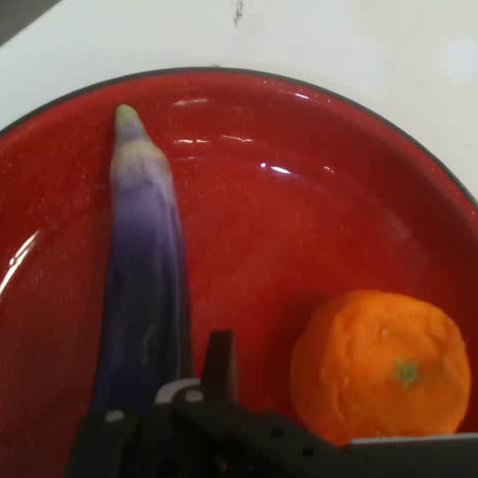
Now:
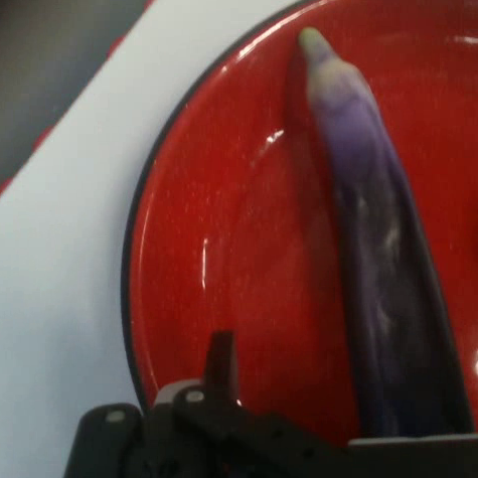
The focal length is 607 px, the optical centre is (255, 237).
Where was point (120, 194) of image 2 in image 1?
out of view
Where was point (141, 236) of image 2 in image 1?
out of view
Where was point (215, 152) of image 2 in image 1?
[10, 208]
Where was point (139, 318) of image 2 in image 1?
out of view
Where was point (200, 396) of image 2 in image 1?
on the gripper
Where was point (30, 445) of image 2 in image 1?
out of view
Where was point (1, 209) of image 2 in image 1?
out of view
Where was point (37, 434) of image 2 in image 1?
out of view
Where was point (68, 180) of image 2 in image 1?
out of view
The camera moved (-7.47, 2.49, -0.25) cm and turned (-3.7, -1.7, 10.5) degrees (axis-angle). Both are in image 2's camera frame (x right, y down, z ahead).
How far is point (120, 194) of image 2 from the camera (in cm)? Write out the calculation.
In image 1: out of view, so can't triangulate
Depth by eye ≈ 25.8 cm
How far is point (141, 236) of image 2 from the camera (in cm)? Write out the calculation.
In image 1: out of view, so can't triangulate
Depth by eye ≈ 22.4 cm
